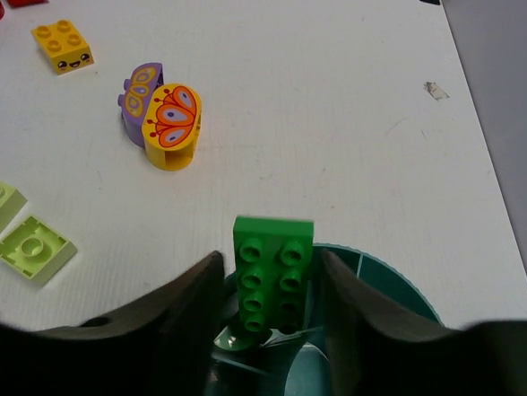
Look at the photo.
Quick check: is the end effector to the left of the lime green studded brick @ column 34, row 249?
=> no
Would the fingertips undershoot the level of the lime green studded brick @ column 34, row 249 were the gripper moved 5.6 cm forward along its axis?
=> no
